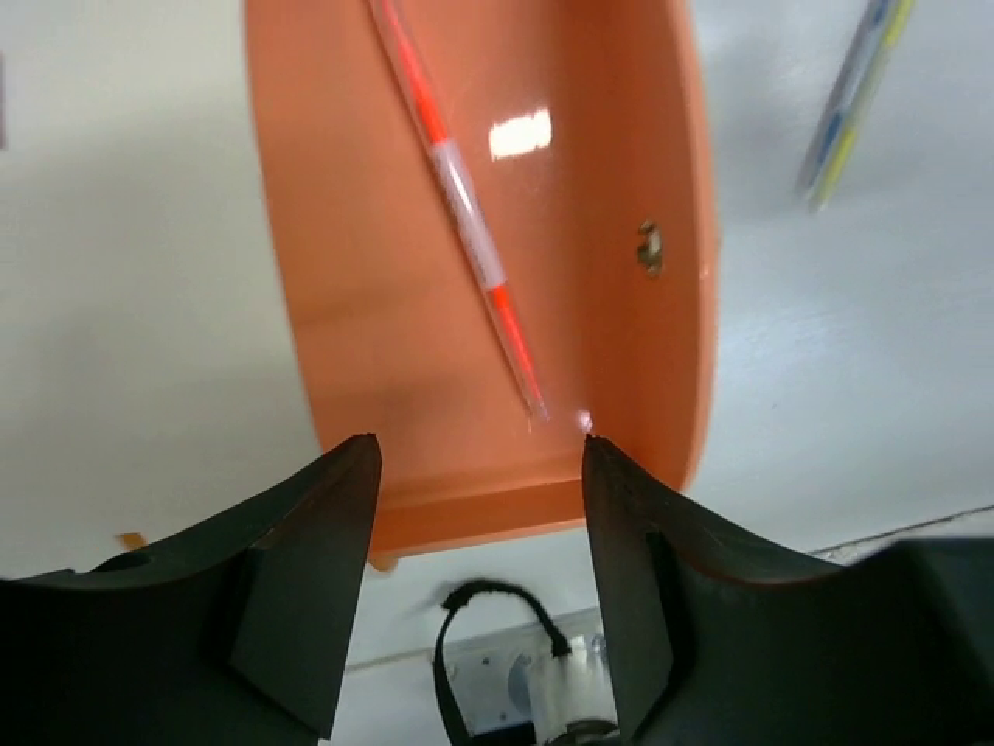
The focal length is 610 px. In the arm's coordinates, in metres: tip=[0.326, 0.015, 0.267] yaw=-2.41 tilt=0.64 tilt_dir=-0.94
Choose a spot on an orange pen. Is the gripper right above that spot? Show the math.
Orange pen: pixel (443, 151)
Going straight down, the gripper lands at: (469, 382)
Error right in the picture ≈ -0.006 m
Error up in the picture ≈ 0.075 m
Picture right, in the arm's axes = (cos(yaw), sin(yaw)) = (cos(-2.41), sin(-2.41)) = (-0.744, -0.668)
Picture up, in the arm's axes = (-sin(yaw), cos(yaw)) = (0.668, -0.744)
Move = error right · picture right + error up · picture up = -0.006 · (-0.744, -0.668) + 0.075 · (0.668, -0.744) = (0.055, -0.052) m
Goal = tip + move = (0.326, 0.015) + (0.055, -0.052) = (0.381, -0.037) m
Length of the move = √(0.055² + (-0.052)²) = 0.076 m
Lined up (within 0.02 m)? 0.076 ≥ 0.02, so no
